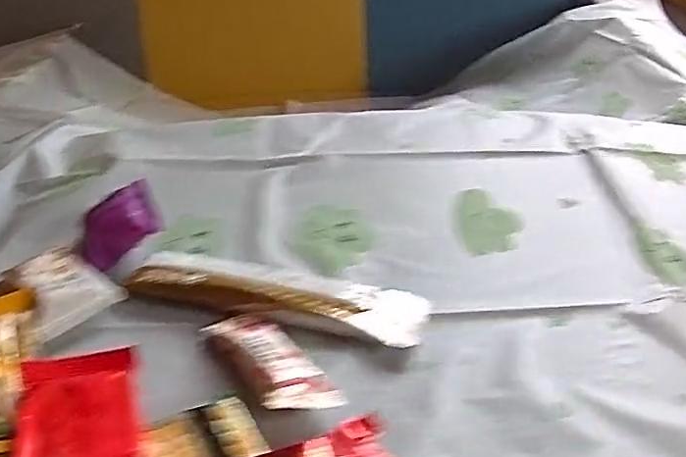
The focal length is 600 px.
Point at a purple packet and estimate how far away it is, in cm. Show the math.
Location: (126, 219)
Edge pixels: (82, 254), (152, 197)
Size in pixels = sqrt((152 - 82)^2 + (254 - 197)^2) = 90 px
Actual size ≈ 5.7 cm
Depth = focal length * actual size / size in pixels = 600 * 5.7 / 90 = 38.0 cm
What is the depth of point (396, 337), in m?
0.305
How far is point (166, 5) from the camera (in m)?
0.914
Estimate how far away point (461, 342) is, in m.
0.308
